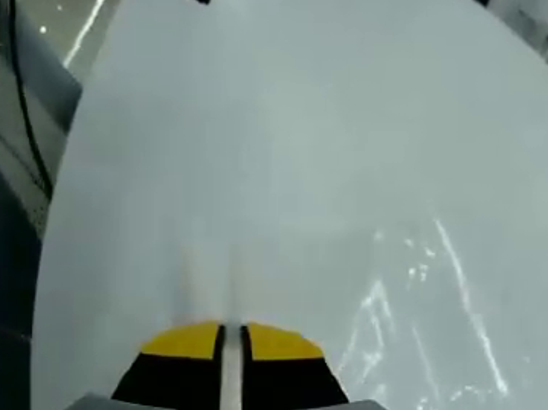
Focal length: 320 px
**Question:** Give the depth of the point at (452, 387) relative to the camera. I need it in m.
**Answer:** The depth is 0.174 m.

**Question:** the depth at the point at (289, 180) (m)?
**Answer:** That's 0.244 m.

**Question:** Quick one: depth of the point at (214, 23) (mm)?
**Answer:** 368 mm or so.

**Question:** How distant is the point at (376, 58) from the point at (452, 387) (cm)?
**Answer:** Best guess: 38.1 cm.

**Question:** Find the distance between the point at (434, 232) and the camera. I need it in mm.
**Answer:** 243 mm or so.

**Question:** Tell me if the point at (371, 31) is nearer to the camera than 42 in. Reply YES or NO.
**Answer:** YES.

